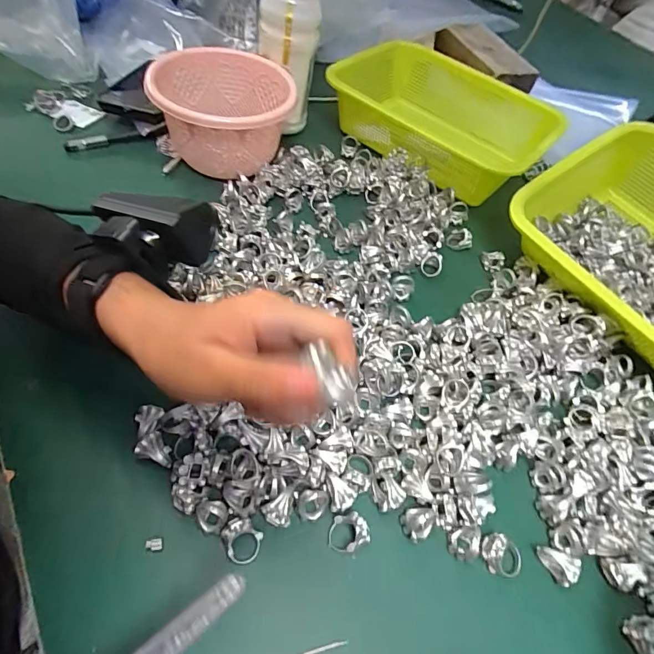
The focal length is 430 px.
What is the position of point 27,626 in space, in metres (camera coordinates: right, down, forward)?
(-0.225, 0.224, 0.325)

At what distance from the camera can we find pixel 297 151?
1.558 ft

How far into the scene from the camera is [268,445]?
29.7 cm

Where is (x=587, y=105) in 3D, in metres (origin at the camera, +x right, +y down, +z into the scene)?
(0.414, -0.352, 0.689)

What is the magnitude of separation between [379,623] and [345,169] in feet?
1.370

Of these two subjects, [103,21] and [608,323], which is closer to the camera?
[608,323]

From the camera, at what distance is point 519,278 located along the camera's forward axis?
1.482ft

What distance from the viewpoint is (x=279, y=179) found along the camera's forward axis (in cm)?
47.8

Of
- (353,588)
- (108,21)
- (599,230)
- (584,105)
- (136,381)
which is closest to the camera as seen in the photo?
(353,588)

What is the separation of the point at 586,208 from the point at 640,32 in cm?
171.9

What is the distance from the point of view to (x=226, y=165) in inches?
19.92

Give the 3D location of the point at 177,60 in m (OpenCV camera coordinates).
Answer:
(-0.169, -0.300, 0.489)

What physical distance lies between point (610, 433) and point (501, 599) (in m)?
0.162

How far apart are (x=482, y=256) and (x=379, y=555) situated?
31.8 cm

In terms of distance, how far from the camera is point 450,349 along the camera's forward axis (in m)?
0.368

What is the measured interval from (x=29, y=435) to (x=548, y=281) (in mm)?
468

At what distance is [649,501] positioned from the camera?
0.323 m

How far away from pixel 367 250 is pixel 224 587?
31.2cm

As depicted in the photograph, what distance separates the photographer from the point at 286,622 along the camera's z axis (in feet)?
0.837

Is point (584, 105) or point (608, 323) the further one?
point (584, 105)

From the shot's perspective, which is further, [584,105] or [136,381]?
[584,105]

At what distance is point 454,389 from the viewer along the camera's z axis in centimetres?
35.3

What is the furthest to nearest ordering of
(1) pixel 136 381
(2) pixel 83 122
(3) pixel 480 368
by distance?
(2) pixel 83 122
(3) pixel 480 368
(1) pixel 136 381
